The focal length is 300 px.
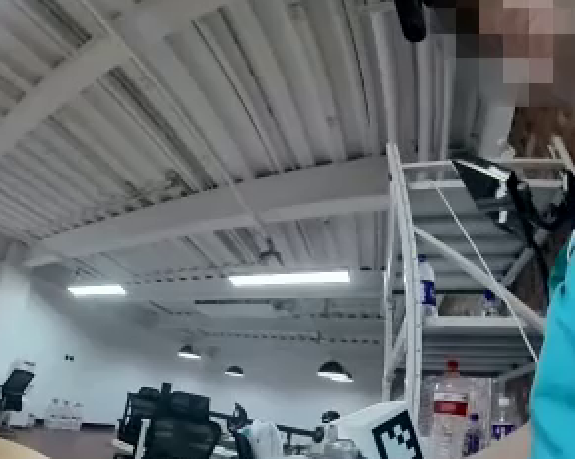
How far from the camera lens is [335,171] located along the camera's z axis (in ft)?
9.747

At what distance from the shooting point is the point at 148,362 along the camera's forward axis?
176.45 inches

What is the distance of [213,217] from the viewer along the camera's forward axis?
9.862 feet

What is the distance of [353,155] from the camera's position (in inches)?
120.19

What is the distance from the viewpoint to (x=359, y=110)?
2699 mm

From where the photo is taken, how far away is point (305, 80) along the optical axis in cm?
243.3

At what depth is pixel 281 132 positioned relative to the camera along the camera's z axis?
9.085ft

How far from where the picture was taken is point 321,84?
2.475 m

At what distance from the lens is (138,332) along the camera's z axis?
15.410 feet
